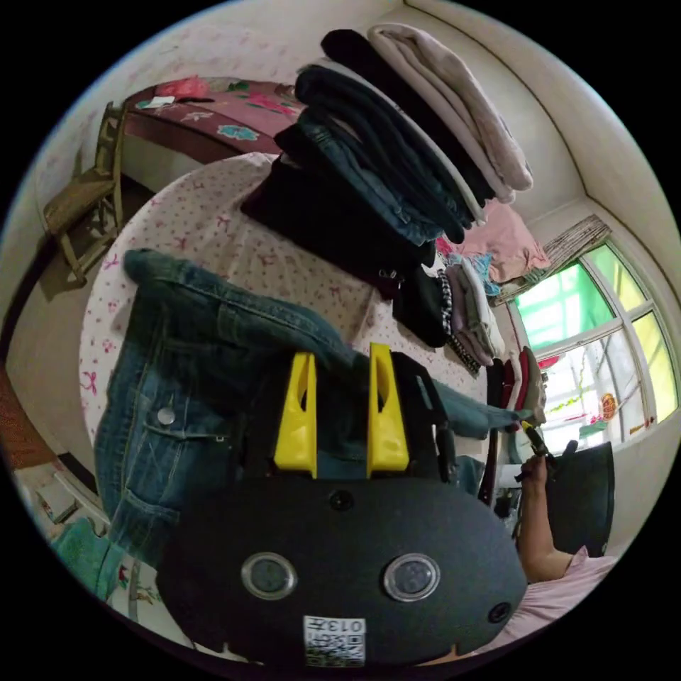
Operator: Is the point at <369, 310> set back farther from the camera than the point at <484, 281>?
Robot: No
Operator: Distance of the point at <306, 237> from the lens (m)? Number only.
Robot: 0.326
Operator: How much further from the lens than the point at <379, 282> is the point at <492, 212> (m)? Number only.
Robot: 1.109
